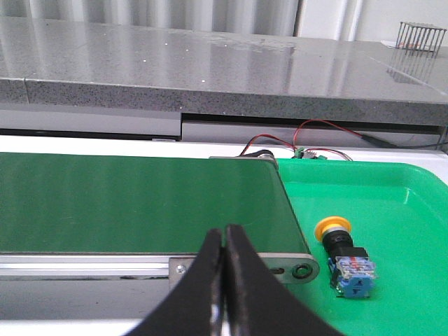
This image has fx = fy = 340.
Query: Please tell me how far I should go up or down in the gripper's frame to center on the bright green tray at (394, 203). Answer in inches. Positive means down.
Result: 5.6
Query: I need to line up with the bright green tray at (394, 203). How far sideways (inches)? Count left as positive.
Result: -8.7
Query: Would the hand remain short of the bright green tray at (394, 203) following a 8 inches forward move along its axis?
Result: Yep.
